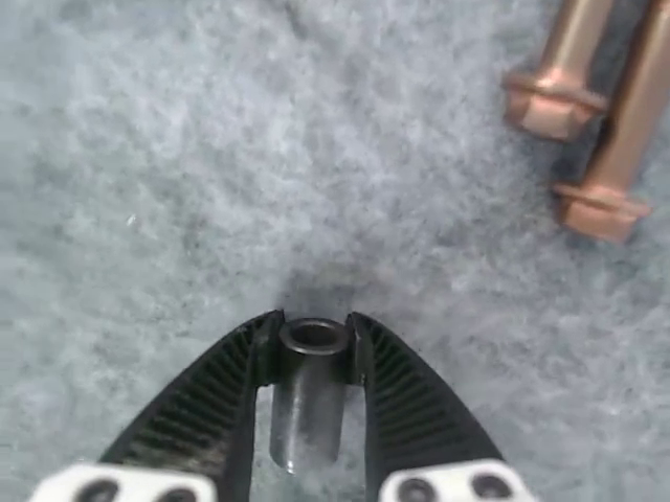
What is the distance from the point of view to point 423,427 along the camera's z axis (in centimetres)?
8.9

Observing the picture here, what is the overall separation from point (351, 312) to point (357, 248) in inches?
0.72

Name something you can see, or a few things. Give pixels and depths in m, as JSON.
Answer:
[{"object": "carpet", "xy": [158, 158], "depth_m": 0.116}]

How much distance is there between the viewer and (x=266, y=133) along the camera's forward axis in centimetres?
11.3

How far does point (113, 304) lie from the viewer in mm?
131

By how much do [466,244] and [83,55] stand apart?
10.1cm

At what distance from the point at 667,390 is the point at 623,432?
0.018m

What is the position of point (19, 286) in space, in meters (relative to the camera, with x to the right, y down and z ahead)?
(-0.085, 0.011, 0.130)

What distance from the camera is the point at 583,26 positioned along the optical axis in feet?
0.308

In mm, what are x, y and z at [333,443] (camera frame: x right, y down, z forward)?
(1, 51, 123)

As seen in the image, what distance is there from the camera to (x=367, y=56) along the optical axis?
10.7 centimetres

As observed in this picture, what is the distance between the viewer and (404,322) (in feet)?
0.419

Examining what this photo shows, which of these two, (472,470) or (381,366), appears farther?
(381,366)

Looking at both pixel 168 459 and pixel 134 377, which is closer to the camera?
pixel 168 459

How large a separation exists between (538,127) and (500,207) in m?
0.023

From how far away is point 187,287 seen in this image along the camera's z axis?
0.127m

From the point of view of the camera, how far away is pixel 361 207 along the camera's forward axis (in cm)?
11.8
